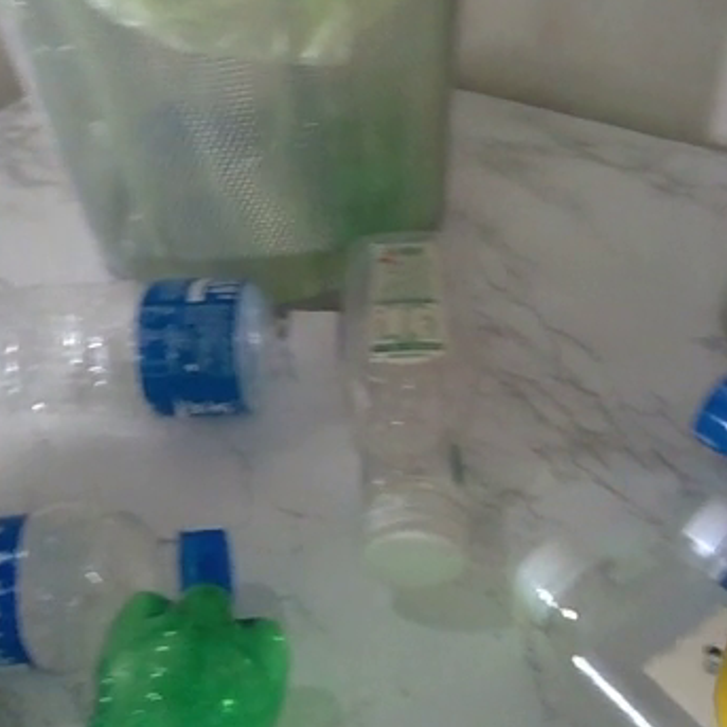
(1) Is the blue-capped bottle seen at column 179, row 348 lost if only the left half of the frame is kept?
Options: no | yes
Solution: no
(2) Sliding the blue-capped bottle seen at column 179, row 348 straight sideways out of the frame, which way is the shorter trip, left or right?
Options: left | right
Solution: left
